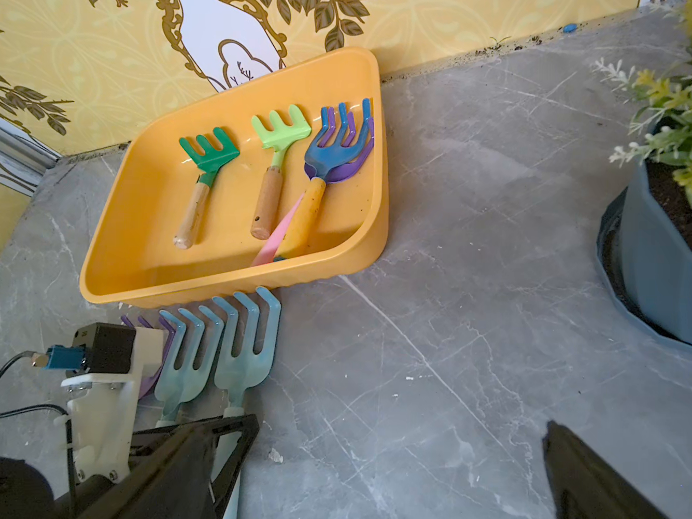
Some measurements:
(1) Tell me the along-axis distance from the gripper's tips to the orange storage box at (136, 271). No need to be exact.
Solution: roughly 31 cm
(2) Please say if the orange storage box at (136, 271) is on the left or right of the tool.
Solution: left
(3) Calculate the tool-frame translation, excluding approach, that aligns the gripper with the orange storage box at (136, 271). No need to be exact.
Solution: left 29 cm / down 14 cm
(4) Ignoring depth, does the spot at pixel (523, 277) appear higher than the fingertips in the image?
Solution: yes
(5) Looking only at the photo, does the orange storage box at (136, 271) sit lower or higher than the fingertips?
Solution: higher
